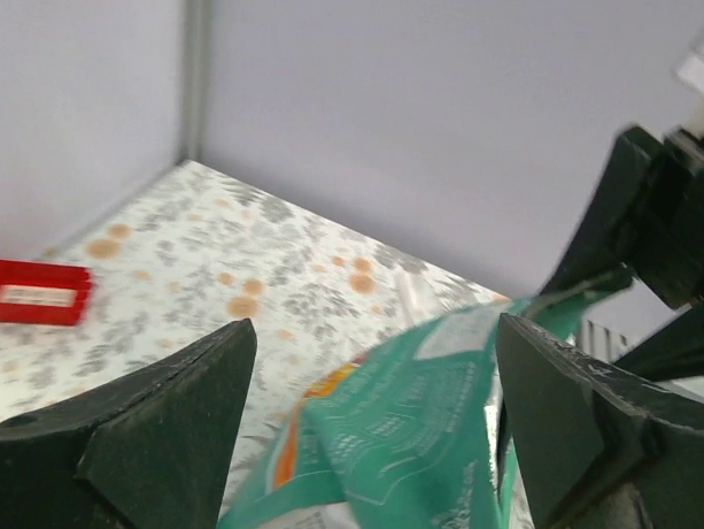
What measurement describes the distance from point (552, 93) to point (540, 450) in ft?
2.062

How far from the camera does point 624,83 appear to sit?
59.4 centimetres

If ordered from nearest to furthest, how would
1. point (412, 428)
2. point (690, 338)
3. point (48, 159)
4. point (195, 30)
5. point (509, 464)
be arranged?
1. point (690, 338)
2. point (509, 464)
3. point (412, 428)
4. point (48, 159)
5. point (195, 30)

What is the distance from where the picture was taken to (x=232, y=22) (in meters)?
0.723

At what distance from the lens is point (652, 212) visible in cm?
23.5

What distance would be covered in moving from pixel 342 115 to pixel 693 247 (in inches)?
23.54

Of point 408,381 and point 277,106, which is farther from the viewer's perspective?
point 277,106

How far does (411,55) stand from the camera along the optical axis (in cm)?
66.5

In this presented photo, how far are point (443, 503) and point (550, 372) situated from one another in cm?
18.4

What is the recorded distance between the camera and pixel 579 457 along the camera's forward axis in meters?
0.083

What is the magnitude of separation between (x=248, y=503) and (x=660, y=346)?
304 millimetres

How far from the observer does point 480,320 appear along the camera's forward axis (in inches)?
13.16

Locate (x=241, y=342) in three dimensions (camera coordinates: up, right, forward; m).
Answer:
(-0.021, -0.029, 0.135)

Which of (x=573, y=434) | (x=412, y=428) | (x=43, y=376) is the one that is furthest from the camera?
(x=43, y=376)

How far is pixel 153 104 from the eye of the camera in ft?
2.432

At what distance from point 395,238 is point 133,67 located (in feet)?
1.503

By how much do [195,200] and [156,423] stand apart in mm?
746

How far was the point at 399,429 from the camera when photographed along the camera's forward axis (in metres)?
0.304

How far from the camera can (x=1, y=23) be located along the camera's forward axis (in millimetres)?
472

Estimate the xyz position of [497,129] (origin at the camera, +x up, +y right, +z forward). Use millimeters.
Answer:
(189, 205, 680)

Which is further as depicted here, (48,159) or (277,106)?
(277,106)

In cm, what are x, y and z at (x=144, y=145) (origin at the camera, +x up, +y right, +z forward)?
(18.0, -31.3, 76.4)

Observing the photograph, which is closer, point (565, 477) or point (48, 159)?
point (565, 477)
